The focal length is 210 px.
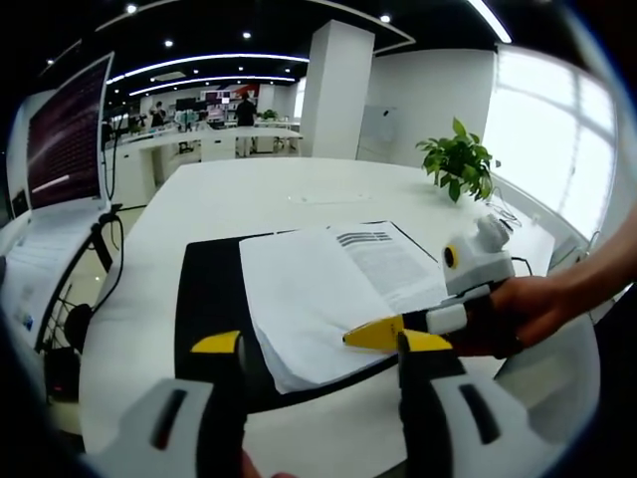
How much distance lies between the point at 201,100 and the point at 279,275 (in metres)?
5.905

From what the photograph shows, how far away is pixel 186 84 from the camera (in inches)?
163.35

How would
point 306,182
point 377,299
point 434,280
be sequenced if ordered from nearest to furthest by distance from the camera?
point 377,299 → point 434,280 → point 306,182

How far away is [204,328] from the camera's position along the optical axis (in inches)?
8.76

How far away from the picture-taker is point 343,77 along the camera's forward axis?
88.35 inches

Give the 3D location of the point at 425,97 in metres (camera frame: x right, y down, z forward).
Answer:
(1.488, -2.021, 2.208)

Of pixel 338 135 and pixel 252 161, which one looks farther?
pixel 338 135

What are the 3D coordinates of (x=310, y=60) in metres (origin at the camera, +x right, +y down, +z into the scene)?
(-0.169, -2.740, 2.346)

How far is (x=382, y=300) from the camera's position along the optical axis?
297mm

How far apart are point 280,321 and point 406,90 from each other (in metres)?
3.542

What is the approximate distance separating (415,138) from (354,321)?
3077 mm

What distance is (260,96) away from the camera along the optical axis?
19.500 ft

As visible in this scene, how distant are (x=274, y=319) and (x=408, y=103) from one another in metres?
3.404

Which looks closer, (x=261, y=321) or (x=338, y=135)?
(x=261, y=321)

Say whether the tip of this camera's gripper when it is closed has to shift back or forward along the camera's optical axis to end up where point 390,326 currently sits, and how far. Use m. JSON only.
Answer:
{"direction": "forward", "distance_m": 0.046}

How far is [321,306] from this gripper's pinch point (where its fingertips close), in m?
0.168

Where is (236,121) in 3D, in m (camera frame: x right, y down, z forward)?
(-1.922, -2.655, 3.951)

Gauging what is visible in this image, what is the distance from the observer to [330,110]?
98.25 inches

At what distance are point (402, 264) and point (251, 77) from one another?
304.75 inches

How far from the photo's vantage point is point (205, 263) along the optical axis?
1.061 ft

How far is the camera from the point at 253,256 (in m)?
0.355

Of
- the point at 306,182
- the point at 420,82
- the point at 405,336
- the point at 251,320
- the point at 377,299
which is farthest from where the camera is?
the point at 420,82

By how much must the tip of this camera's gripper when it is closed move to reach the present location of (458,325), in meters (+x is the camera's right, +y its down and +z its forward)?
(0.109, 0.012, 0.019)

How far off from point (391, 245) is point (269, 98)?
7869 mm

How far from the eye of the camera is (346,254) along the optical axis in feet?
1.262

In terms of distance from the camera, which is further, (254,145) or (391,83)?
(254,145)

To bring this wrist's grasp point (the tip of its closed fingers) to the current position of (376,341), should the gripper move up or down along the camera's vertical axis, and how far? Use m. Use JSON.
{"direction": "down", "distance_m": 0.030}
